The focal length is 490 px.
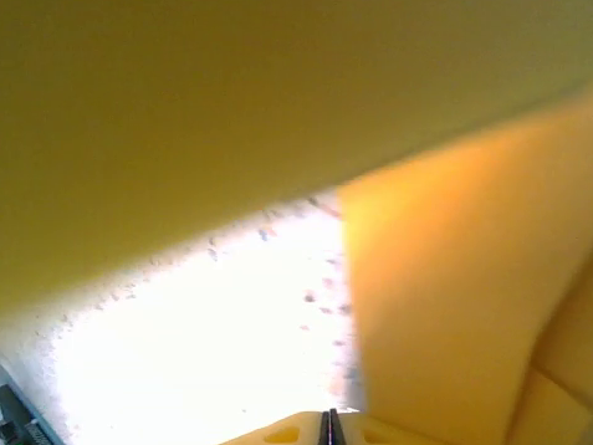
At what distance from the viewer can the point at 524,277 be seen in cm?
6.0

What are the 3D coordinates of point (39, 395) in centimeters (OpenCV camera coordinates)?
(-17.7, 12.0, 33.5)

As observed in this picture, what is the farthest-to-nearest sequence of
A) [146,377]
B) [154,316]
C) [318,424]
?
[146,377]
[154,316]
[318,424]

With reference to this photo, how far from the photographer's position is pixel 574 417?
59 mm

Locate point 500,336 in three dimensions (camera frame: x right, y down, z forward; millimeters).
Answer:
(28, 16, 65)

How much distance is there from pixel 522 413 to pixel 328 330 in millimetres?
38

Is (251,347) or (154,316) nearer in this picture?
(251,347)

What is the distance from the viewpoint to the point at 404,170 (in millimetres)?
70

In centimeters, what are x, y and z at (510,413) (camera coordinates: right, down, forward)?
(3.1, 2.7, 6.6)

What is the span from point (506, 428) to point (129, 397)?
0.530 ft

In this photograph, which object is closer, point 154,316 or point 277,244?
point 277,244

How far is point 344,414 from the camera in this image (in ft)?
0.27

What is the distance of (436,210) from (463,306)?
0.01m

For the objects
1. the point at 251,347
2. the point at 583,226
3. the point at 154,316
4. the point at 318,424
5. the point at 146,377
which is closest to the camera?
the point at 583,226

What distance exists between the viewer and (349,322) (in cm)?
8.7

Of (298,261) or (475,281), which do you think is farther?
(298,261)

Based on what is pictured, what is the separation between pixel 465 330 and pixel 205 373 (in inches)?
3.46

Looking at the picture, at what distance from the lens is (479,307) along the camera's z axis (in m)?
0.07

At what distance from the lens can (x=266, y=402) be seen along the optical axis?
0.12m

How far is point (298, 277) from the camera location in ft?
0.31

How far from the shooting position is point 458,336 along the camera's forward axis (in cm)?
7.0
